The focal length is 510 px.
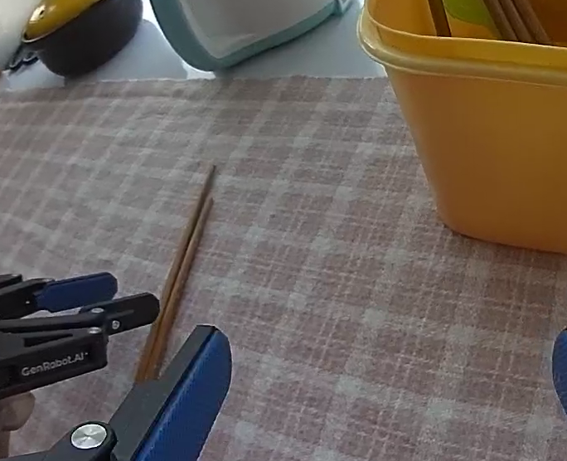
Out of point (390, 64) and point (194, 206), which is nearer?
point (390, 64)

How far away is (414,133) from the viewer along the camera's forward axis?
0.219 m

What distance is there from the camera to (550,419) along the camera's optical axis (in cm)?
20.0

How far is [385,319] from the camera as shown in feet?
0.860

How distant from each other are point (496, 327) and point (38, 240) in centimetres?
37.6

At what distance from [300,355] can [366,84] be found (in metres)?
0.212

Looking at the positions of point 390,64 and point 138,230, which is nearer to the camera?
point 390,64

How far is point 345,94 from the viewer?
1.224 feet

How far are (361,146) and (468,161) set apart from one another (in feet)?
0.448

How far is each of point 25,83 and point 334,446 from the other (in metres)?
0.655

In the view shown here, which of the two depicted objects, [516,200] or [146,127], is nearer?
[516,200]

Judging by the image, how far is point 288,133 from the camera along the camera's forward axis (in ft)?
1.214

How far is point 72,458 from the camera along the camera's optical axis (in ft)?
0.255

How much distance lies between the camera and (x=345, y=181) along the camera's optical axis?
32.5 cm

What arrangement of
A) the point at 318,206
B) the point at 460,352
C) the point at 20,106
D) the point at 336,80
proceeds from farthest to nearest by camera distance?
the point at 20,106, the point at 336,80, the point at 318,206, the point at 460,352

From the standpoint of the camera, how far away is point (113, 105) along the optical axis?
0.493 meters

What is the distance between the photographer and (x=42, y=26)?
0.518 meters

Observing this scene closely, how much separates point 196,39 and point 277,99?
0.279ft

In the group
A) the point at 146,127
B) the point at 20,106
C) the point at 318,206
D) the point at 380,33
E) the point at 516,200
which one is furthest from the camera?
the point at 20,106

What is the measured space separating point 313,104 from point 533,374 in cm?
25.1

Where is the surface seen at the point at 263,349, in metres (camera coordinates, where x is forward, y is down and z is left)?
(0.281, 0.066, 0.013)

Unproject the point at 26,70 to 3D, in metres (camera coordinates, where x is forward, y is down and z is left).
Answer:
(0.682, -0.229, 0.403)

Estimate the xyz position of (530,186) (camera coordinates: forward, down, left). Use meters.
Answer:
(0.198, -0.018, -0.105)
